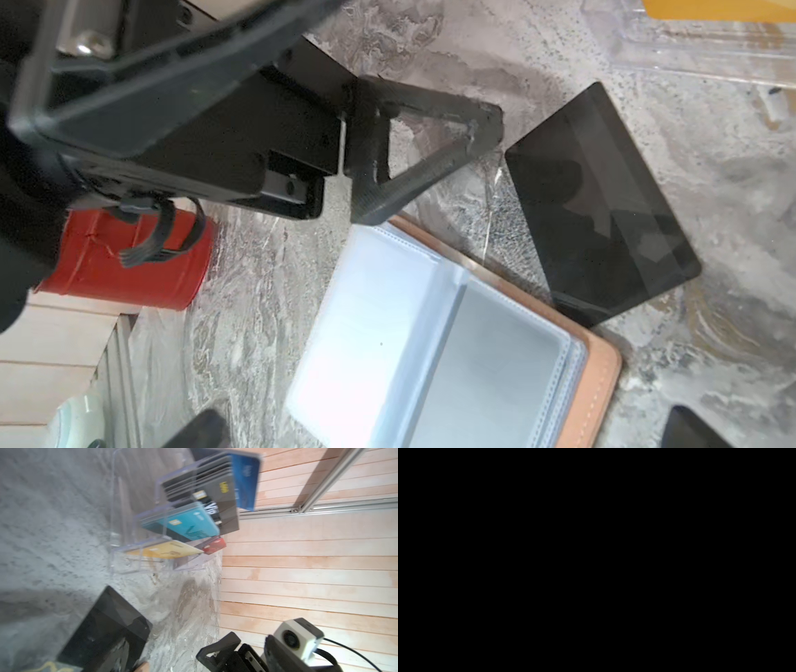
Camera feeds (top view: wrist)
distance from fingertips to the holder at (x=457, y=395) (m):
0.10
end effector approach offset of the plain black card at (x=600, y=208) (m):
0.09
left or right from the gripper to the plain black card at (x=600, y=208):
right
